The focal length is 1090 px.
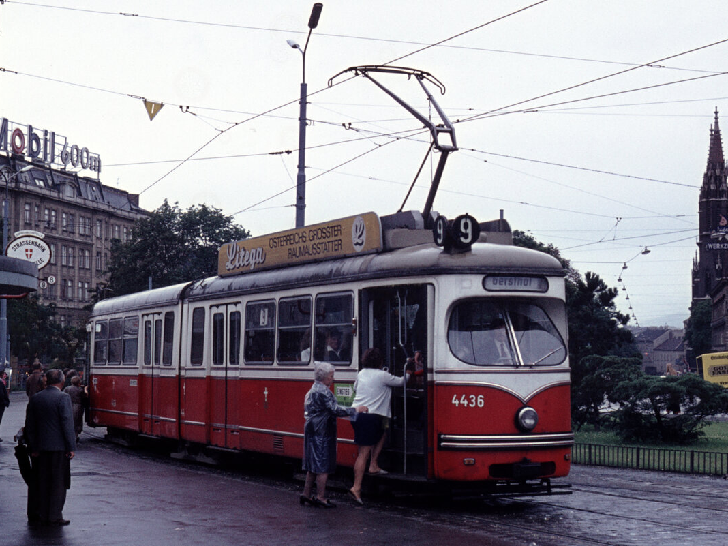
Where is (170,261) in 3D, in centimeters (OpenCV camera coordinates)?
(-1288, -77, 7267)

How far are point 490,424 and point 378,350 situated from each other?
1.49 meters

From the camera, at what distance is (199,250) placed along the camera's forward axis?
238ft

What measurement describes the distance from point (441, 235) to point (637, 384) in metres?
13.7

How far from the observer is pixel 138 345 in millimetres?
21204

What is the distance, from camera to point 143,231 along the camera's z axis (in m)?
72.6

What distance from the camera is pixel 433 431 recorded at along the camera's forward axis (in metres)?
11.7

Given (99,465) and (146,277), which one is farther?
(146,277)

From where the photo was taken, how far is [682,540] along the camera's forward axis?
9724 millimetres

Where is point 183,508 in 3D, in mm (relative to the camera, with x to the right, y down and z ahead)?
(-1981, 2591, 12023)

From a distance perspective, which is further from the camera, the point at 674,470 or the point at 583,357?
the point at 583,357

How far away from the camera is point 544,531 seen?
33.9 ft

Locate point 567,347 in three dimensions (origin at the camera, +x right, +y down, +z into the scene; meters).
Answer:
(2.34, 0.86, 12.58)

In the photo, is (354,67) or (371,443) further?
(354,67)

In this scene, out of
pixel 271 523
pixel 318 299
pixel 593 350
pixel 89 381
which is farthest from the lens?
pixel 593 350

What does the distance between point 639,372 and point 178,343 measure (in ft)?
40.1

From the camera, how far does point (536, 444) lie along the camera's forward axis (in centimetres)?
1183

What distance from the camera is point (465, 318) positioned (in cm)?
1207

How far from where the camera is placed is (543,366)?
12157 millimetres

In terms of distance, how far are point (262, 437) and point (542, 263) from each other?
206 inches

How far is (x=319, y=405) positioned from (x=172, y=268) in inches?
2452

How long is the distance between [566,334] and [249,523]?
4266 mm

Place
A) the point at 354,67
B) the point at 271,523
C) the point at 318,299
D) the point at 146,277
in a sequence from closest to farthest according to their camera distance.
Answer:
the point at 271,523 → the point at 318,299 → the point at 354,67 → the point at 146,277
